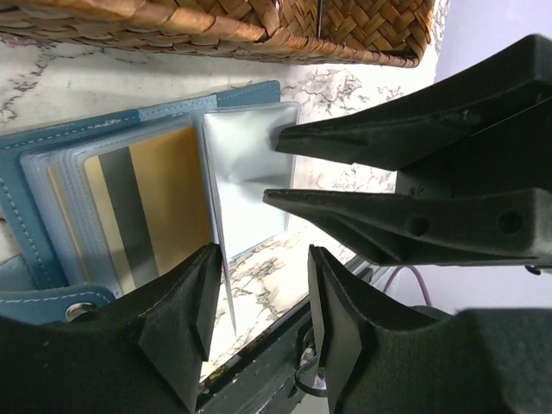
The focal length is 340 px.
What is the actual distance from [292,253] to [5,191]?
0.218 metres

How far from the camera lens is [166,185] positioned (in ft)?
0.490

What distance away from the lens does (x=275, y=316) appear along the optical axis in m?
0.302

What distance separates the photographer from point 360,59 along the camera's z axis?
13.5 cm

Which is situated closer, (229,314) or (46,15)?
(46,15)

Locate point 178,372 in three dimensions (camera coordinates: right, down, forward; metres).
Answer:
(-0.028, 0.045, 0.095)

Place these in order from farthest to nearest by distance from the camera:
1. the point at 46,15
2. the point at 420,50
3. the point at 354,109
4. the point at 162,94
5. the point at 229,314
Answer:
the point at 354,109
the point at 229,314
the point at 420,50
the point at 162,94
the point at 46,15

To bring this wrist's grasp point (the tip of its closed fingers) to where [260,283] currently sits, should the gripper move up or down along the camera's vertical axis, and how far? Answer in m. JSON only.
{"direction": "down", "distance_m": 0.038}

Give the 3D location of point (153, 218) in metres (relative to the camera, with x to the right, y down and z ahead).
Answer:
(-0.055, 0.003, 0.147)

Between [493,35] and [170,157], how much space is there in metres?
0.576

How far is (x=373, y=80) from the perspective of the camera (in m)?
0.346

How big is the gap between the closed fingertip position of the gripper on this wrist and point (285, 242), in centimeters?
13.4

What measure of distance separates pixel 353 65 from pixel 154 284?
0.273 metres

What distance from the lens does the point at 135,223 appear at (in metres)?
0.140

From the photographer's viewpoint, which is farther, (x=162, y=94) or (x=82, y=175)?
(x=162, y=94)

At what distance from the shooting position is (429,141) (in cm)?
16.3

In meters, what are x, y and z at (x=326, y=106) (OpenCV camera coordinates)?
(0.039, -0.087, 0.280)

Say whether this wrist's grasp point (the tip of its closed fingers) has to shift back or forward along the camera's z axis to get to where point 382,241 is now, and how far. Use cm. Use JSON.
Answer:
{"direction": "forward", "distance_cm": 2.3}

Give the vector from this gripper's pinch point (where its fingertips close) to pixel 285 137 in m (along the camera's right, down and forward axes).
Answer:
(0.011, -0.059, 0.036)

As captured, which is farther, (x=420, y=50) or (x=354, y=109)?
(x=354, y=109)

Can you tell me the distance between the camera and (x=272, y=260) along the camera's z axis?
273mm

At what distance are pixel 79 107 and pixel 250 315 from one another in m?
0.193

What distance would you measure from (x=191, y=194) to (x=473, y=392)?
0.148m

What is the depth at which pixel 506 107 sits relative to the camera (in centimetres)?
13.2

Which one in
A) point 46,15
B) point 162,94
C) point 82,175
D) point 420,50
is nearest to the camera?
point 46,15

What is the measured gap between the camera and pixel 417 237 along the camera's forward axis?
13.8 centimetres

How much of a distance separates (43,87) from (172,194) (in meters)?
0.061
